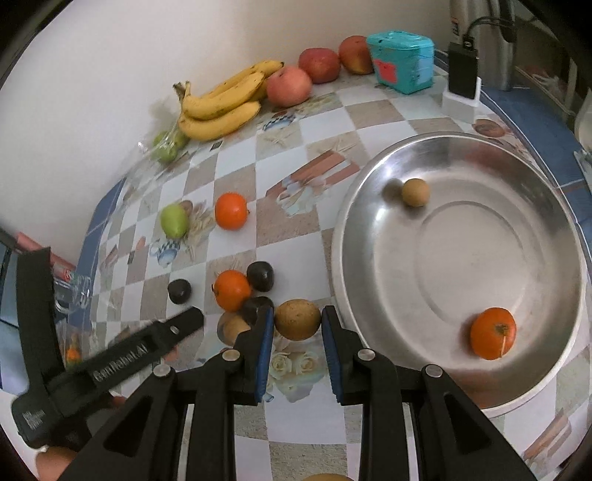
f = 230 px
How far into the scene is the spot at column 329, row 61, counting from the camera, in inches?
10.6 in
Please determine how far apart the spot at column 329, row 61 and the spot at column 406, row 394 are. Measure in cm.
42.3 cm
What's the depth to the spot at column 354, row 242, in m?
0.166 m
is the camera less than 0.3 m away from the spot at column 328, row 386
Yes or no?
yes
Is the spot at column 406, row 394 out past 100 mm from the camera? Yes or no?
no
